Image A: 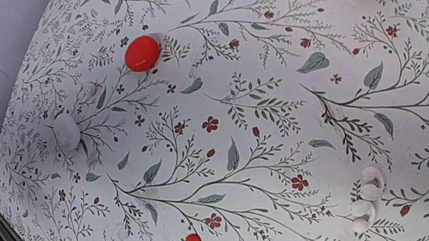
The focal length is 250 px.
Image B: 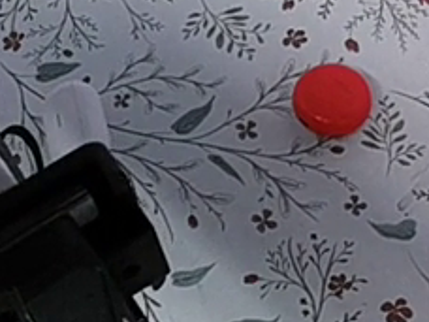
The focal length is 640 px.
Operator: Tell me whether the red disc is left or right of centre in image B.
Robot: right
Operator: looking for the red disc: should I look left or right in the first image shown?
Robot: left
